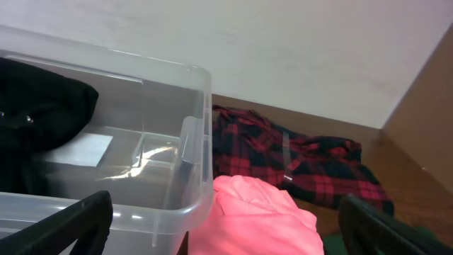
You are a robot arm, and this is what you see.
right or left: where does the container at (153, 169) have to go to get to the black cloth at (47, 101)? Answer: left
Which way across the photo must the black cloth at (47, 101) be dragged so that it reaches the plaid cloth at (308, 165)? Answer right or left. Answer: right
Imagine someone sliding the pink garment at (257, 224) over to the container at (153, 169). Right or left, in the image? Answer: left
